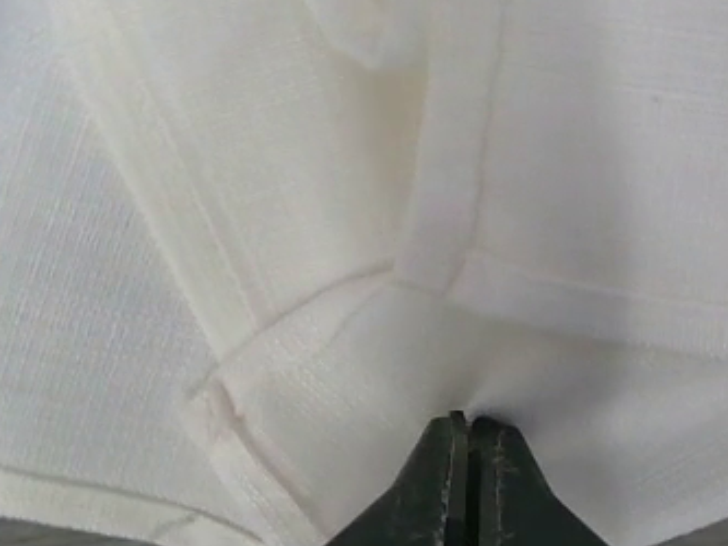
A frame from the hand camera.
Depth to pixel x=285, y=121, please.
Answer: About 0.148 m.
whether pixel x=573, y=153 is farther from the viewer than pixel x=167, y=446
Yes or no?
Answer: No.
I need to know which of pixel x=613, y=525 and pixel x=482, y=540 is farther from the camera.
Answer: Pixel x=613, y=525.
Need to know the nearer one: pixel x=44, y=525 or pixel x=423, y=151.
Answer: Pixel x=423, y=151.
